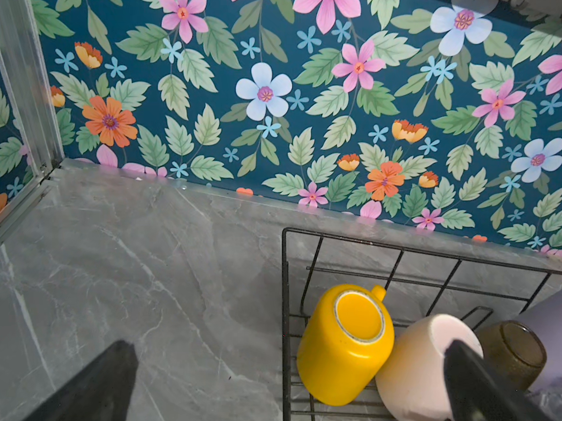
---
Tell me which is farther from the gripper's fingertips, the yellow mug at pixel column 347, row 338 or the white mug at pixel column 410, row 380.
white mug

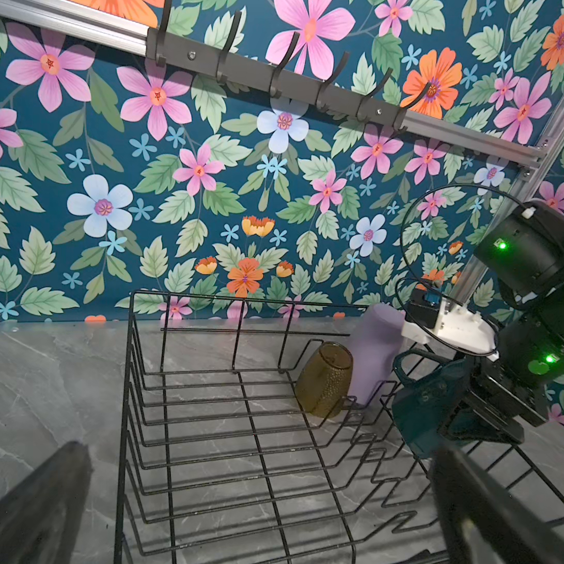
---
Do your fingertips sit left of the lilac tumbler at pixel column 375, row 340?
yes

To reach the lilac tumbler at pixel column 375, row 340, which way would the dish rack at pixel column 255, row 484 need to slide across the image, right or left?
right

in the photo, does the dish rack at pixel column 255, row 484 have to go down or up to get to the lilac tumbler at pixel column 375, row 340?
up

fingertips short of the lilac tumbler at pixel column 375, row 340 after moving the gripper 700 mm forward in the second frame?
no

